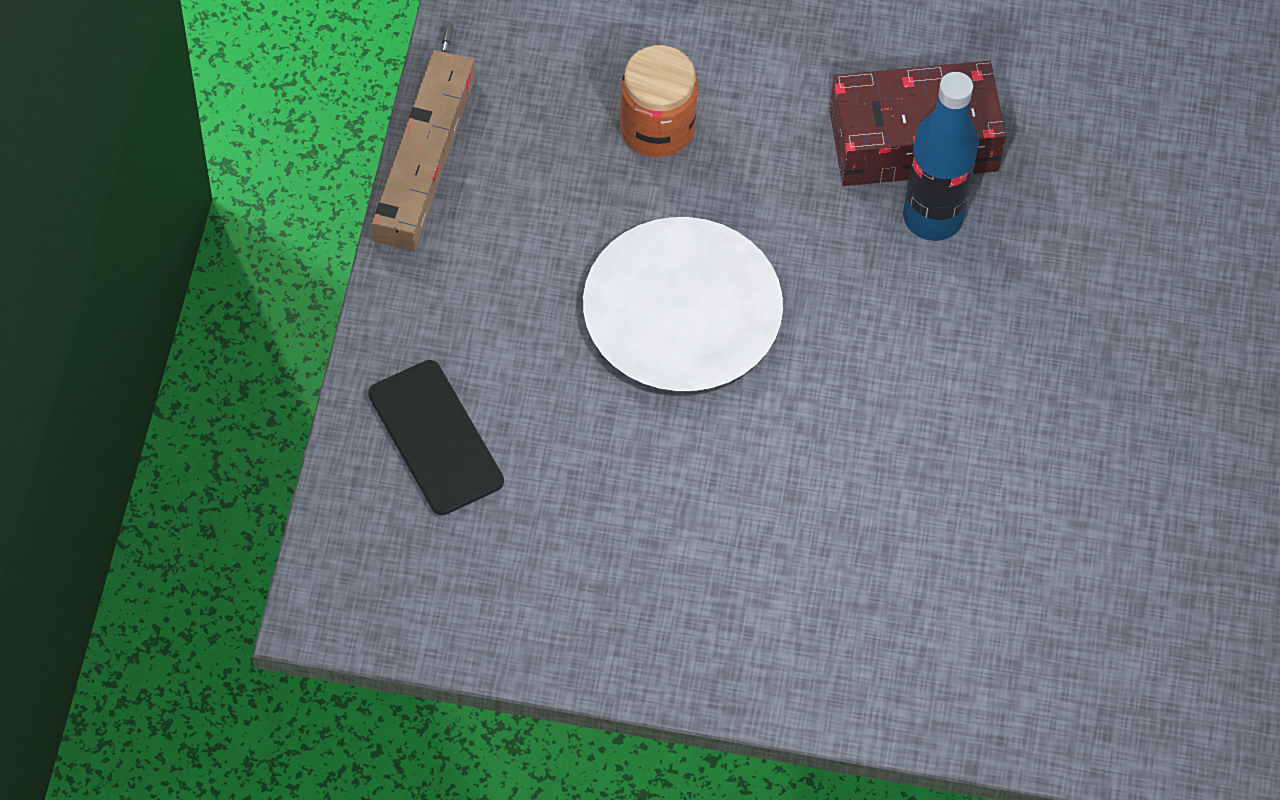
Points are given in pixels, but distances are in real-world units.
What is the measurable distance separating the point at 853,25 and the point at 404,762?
1.092m

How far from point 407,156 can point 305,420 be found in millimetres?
954

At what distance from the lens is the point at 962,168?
11.285 feet

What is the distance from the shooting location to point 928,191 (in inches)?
136.84

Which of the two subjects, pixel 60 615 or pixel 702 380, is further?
pixel 60 615

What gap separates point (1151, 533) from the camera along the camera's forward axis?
134.14 inches

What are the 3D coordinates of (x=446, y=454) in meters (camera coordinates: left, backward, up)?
(0.181, -3.422, -0.051)

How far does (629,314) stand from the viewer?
350.1 cm

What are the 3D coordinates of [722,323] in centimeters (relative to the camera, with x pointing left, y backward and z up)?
(-7.9, -349.9, 7.3)

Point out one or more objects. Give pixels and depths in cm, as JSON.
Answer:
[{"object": "jar", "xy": [658, 101], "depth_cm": 350.3}, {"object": "phone", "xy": [436, 437], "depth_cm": 343.0}]

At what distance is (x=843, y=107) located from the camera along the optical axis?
11.622ft

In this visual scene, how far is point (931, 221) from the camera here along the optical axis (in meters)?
3.520

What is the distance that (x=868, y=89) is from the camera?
355.3 cm

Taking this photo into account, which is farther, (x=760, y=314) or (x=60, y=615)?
(x=60, y=615)

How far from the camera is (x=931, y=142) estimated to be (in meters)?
3.419

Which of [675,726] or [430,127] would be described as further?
[430,127]

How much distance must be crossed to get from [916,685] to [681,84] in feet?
2.066

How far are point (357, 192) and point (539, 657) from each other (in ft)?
4.522
